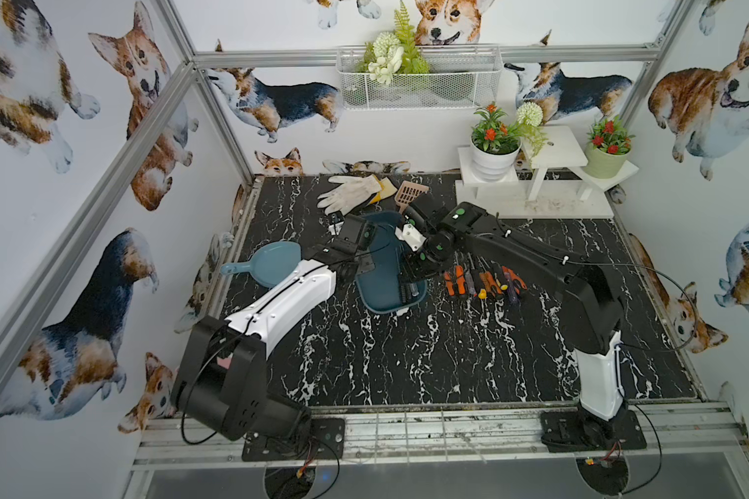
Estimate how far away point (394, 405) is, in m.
0.801
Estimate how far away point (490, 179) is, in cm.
99.6
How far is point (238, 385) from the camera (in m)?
0.425
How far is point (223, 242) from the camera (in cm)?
111.1
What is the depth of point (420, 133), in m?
1.139
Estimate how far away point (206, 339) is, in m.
0.440
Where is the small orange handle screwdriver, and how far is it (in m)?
(491, 279), 0.967 m
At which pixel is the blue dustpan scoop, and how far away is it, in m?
(265, 264), 1.029 m
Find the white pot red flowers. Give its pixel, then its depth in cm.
(495, 144), 88.9 cm
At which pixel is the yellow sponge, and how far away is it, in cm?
(387, 187), 119.1 cm
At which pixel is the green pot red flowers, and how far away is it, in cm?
(607, 150), 93.8 cm
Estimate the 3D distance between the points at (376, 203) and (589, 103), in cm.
70.5
